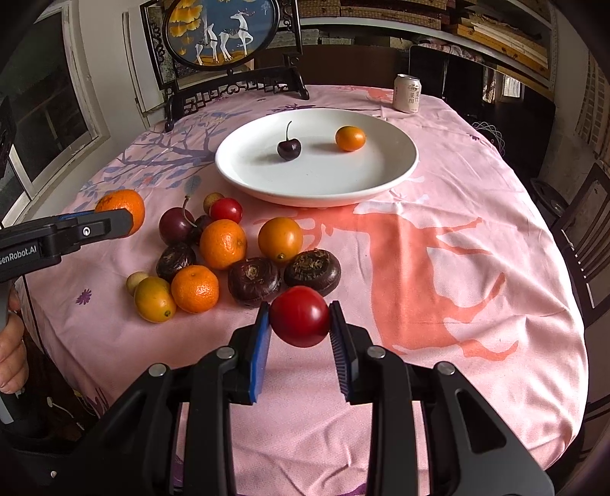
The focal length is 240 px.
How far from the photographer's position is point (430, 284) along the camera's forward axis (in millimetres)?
167

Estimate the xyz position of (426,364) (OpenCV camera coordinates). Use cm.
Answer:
(7.8, 7.2, 11.9)

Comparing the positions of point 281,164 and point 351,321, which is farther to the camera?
point 281,164

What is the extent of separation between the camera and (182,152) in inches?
14.48

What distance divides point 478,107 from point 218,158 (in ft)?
8.775

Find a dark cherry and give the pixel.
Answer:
(288, 149)

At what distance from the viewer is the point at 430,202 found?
0.226 m

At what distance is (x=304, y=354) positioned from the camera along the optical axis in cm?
14.4

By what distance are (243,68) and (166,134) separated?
904 mm

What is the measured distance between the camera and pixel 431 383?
0.062 meters

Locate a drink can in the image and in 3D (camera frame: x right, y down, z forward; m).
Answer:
[407,94], at (0.236, -0.346, 0.400)

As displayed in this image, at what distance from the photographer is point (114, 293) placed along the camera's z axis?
0.179 metres

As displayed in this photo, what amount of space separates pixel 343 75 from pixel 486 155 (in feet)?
3.267

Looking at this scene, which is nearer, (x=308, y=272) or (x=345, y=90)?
(x=308, y=272)

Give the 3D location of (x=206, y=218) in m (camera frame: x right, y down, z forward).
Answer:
(-0.088, -0.028, 0.204)

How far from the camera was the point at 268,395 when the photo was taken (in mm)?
121

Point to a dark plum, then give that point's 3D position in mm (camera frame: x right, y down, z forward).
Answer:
(176,226), at (-117, -21, 197)

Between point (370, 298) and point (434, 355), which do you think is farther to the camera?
point (370, 298)

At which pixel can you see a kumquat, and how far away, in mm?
(154, 298), 147 mm

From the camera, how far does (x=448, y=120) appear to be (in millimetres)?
398

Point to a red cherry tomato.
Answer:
(300, 316)

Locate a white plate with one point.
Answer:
(381, 179)

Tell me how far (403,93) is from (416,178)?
31.1cm
